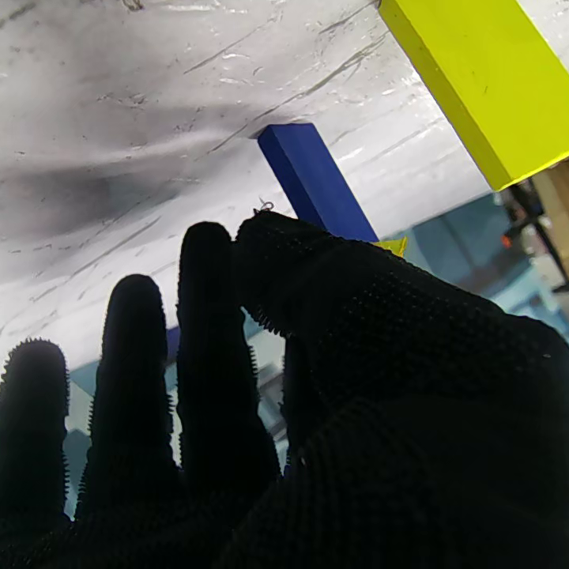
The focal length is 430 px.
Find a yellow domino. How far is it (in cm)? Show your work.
Location: (521, 115)
Opposite edges: (438, 103), (541, 37)
Span in the image = √((541 - 438)² + (103 - 37)²) = 122 px
Real span ≈ 2.2 cm
Distance from the camera = focal length × real span / span in the image = 430 × 2.2 / 122 = 7.8 cm
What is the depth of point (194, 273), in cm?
11.0
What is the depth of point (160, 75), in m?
0.074
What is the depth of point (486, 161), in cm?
7.6
